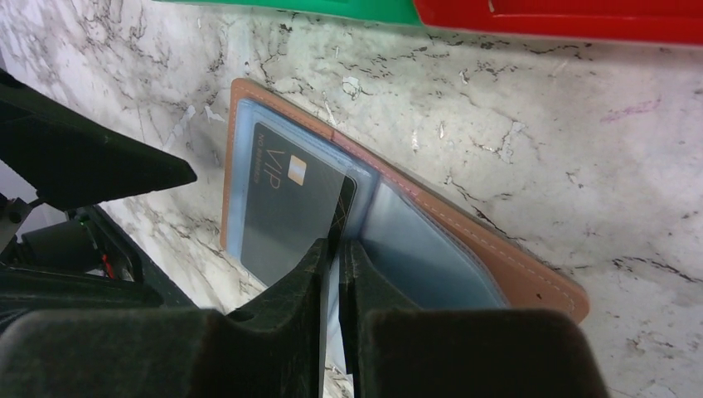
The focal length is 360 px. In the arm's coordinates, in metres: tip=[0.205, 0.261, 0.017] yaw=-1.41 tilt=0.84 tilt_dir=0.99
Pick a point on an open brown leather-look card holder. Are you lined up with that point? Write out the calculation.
Open brown leather-look card holder: at (489, 249)
Going straight down, the gripper lands at: (349, 239)
Error right in the image ≈ 0.059 m
Error up in the image ≈ 0.016 m (measured in the arm's xy plane; from this camera angle, the point appears below the landing spot)
Image right, in the arm's axes = (cos(yaw), sin(yaw)) = (cos(-1.41), sin(-1.41)) = (0.160, -0.987)
Image up, in the arm's axes = (-sin(yaw), cos(yaw)) = (0.987, 0.160)
Move = error right * image right + error up * image up = 0.059 * (0.160, -0.987) + 0.016 * (0.987, 0.160) = (0.025, -0.056) m
Target = tip + move = (0.205, 0.261) + (0.025, -0.056) = (0.230, 0.205) m
Distance to move = sqrt(0.025^2 + (-0.056)^2) = 0.061 m
Lined up (within 0.02 m)? 0.061 >= 0.02, so no
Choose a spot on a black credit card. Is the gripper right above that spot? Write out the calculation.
Black credit card: at (285, 212)
Going straight down, the gripper lands at: (349, 239)
Error right in the image ≈ -0.029 m
Error up in the image ≈ 0.009 m
Image right, in the arm's axes = (cos(yaw), sin(yaw)) = (cos(-1.41), sin(-1.41)) = (0.160, -0.987)
Image up, in the arm's axes = (-sin(yaw), cos(yaw)) = (0.987, 0.160)
Move = error right * image right + error up * image up = -0.029 * (0.160, -0.987) + 0.009 * (0.987, 0.160) = (0.004, 0.030) m
Target = tip + move = (0.205, 0.261) + (0.004, 0.030) = (0.209, 0.291) m
Distance to move = sqrt(0.004^2 + 0.030^2) = 0.030 m
Lined up (within 0.02 m)? 0.030 >= 0.02, so no
